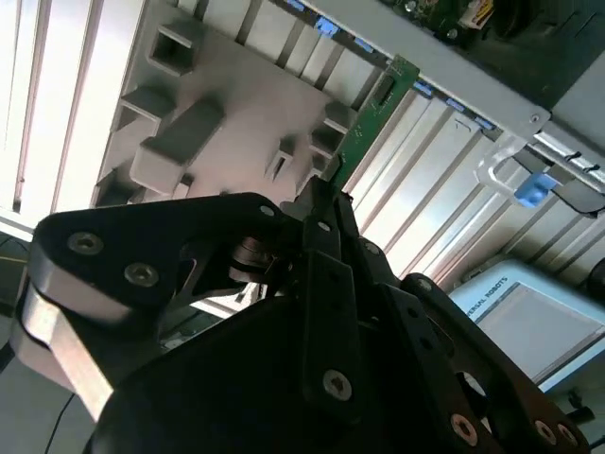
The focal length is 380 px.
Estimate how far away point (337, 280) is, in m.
0.095
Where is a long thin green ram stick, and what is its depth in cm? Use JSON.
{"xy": [400, 76], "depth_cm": 15.0}
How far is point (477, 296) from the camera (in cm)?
41.8
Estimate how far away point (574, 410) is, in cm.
189.8
